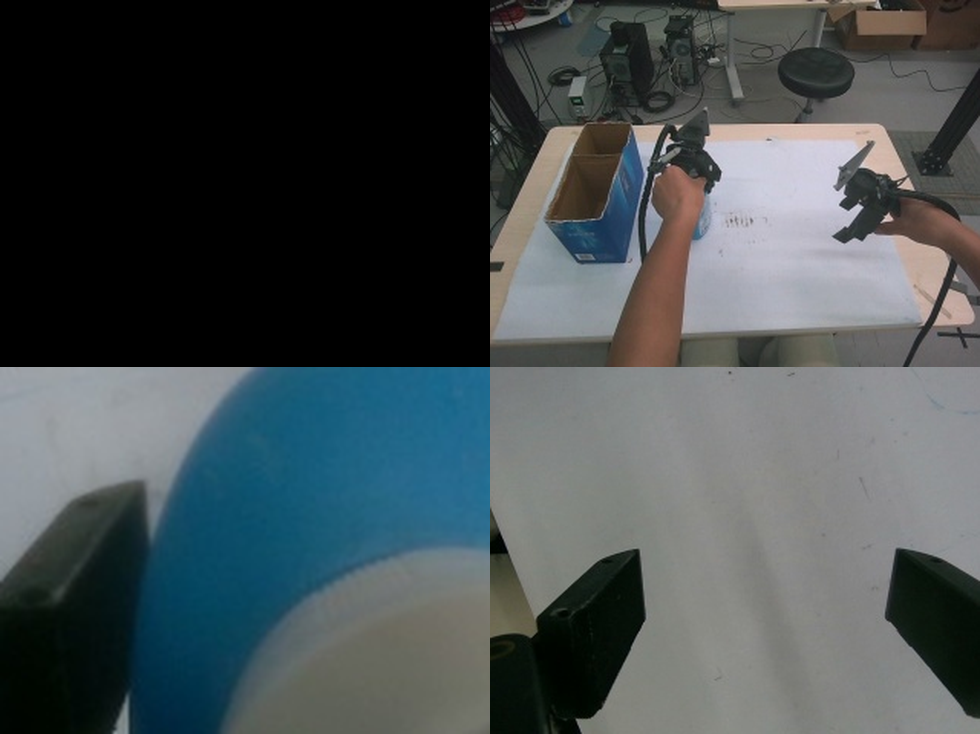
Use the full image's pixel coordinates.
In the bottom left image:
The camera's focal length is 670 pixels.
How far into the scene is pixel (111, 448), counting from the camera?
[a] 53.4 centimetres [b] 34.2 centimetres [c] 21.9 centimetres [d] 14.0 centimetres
[c]

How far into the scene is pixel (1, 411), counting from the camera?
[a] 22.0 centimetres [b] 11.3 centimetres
[a]

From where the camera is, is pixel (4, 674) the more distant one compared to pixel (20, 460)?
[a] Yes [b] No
[b]

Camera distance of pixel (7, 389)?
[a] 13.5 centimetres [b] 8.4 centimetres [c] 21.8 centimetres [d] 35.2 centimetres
[c]

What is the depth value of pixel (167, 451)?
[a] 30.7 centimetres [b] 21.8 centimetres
[b]

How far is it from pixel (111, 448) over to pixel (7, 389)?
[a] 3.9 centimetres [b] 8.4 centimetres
[a]

